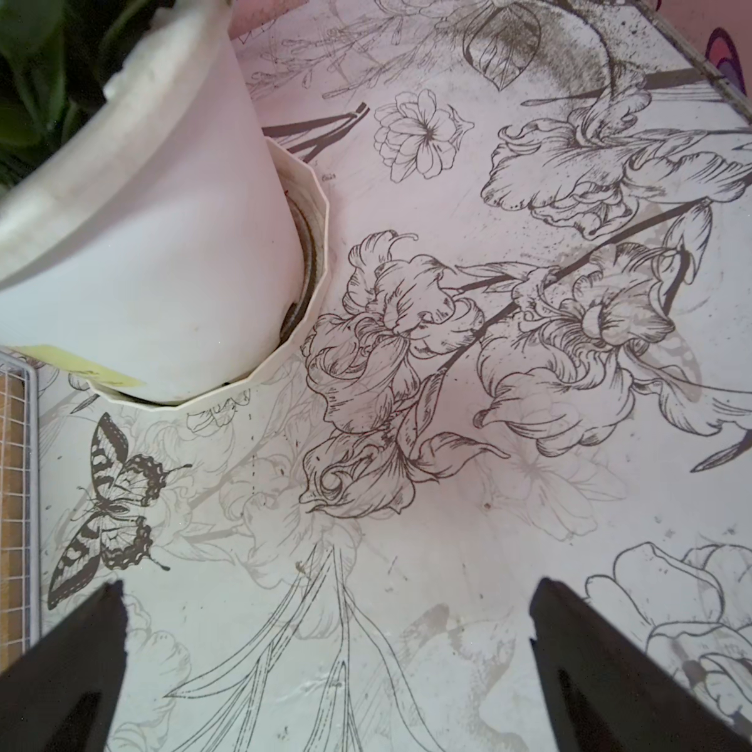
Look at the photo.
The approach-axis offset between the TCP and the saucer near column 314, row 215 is 187mm.
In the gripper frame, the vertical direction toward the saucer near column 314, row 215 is up.
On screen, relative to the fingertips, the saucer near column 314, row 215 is higher.
